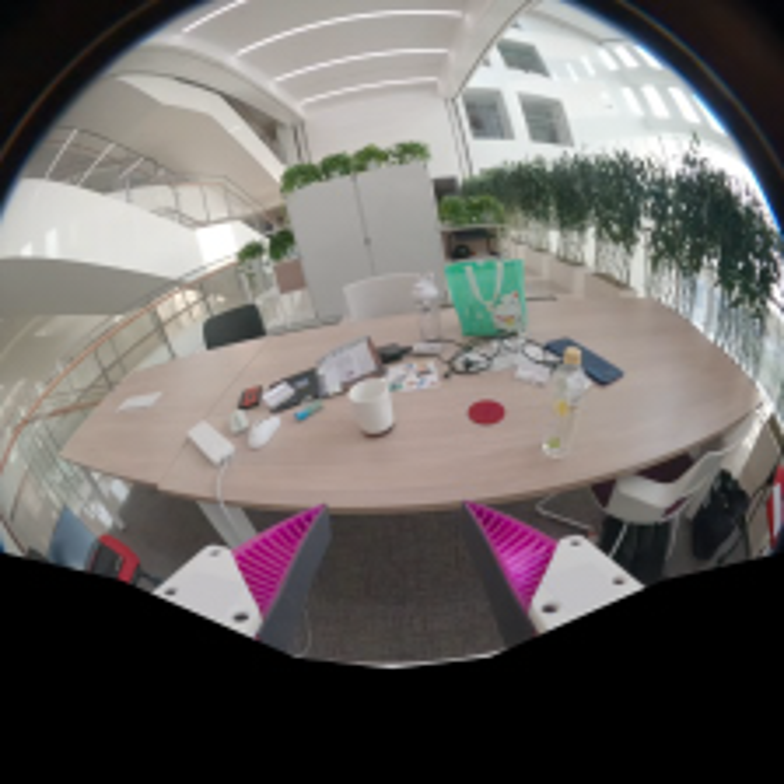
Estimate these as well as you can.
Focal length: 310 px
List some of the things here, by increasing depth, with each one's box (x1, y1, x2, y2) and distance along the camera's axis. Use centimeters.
- clear plastic bottle: [542, 346, 588, 458], 45.2 cm
- white mug: [350, 378, 396, 434], 64.4 cm
- red round coaster: [469, 399, 504, 424], 69.7 cm
- white power adapter: [189, 420, 234, 466], 73.0 cm
- white computer mouse: [248, 416, 280, 448], 73.4 cm
- dark blue notebook: [546, 340, 623, 385], 74.3 cm
- green tote bag: [444, 259, 528, 336], 94.6 cm
- clear plastic bottle: [413, 273, 441, 343], 95.7 cm
- white chair: [343, 273, 420, 322], 140.3 cm
- black chair: [203, 304, 266, 350], 179.4 cm

